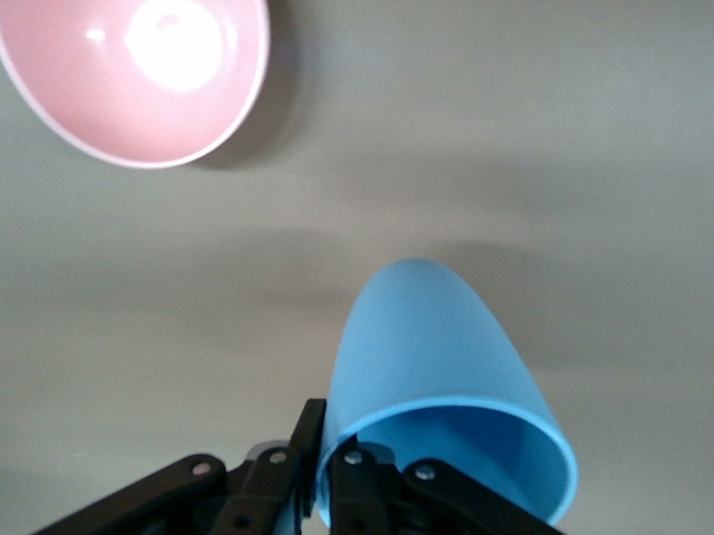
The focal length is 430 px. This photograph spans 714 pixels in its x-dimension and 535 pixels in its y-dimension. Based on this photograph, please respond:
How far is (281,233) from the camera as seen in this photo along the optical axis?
0.299m

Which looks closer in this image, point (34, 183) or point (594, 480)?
point (34, 183)

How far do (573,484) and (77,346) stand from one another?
350 mm

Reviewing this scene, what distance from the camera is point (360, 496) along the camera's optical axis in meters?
0.095

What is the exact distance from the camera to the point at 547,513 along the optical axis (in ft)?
0.417

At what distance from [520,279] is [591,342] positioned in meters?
0.080

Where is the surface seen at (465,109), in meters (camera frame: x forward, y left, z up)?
(0.270, -0.066, 0.100)

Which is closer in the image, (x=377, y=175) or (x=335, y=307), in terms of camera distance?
(x=377, y=175)

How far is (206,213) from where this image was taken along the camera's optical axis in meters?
0.295

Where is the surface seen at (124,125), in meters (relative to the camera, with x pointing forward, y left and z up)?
(0.243, 0.134, 0.082)

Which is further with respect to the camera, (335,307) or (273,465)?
(335,307)

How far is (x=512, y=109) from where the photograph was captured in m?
0.270

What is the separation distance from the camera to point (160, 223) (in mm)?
298

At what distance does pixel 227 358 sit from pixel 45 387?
0.154 m

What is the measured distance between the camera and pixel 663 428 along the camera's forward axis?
0.352 meters

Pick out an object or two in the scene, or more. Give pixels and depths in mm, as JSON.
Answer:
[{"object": "sky blue tapered plastic cup", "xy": [442, 385], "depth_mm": 117}]

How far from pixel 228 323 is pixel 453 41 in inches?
9.63

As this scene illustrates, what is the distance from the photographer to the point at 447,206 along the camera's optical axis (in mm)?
291
